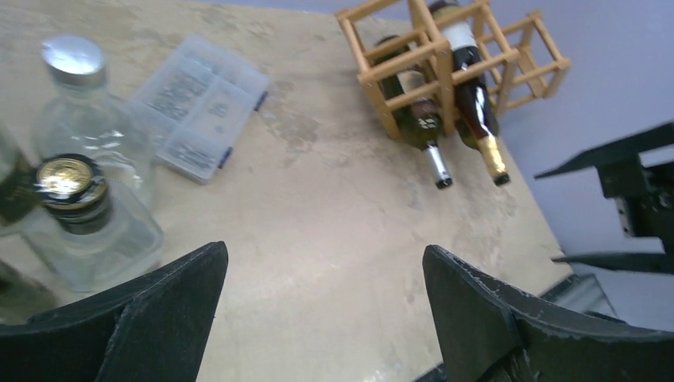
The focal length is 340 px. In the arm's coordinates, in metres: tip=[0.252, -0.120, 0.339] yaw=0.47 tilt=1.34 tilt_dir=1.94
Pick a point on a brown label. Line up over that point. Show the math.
Brown label: pixel (20, 199)
Going straight down, the gripper lands at: (218, 326)
Gap right in the image ≈ -0.208 m
Gap up in the image ≈ 0.096 m
Image right, in the arm's axes = (cos(yaw), sin(yaw)) = (cos(0.47), sin(0.47)) = (0.892, 0.453)
Image up, in the arm's axes = (-sin(yaw), cos(yaw)) = (-0.453, 0.892)
Move = gap right × image right + gap up × image up = -0.208 × (0.892, 0.453) + 0.096 × (-0.453, 0.892) = (-0.229, -0.009) m
Goal = tip + move = (0.252, -0.120) + (-0.229, -0.009) = (0.023, -0.129) m
Length of the move = √((-0.229)² + (-0.009)²) = 0.229 m
Already lined up (within 0.02 m)? 0.229 ≥ 0.02, so no
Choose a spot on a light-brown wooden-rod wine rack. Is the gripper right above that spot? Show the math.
Light-brown wooden-rod wine rack: pixel (429, 55)
Going straight down, the gripper lands at: (218, 326)
Gap right in the image ≈ 0.185 m
Gap up in the image ≈ 0.324 m
Image right, in the arm's axes = (cos(yaw), sin(yaw)) = (cos(0.47), sin(0.47)) = (0.892, 0.453)
Image up, in the arm's axes = (-sin(yaw), cos(yaw)) = (-0.453, 0.892)
Move = gap right × image right + gap up × image up = 0.185 × (0.892, 0.453) + 0.324 × (-0.453, 0.892) = (0.018, 0.373) m
Goal = tip + move = (0.252, -0.120) + (0.018, 0.373) = (0.270, 0.253) m
Length of the move = √(0.018² + 0.373²) = 0.373 m
Lined up (within 0.02 m)? 0.373 ≥ 0.02, so no
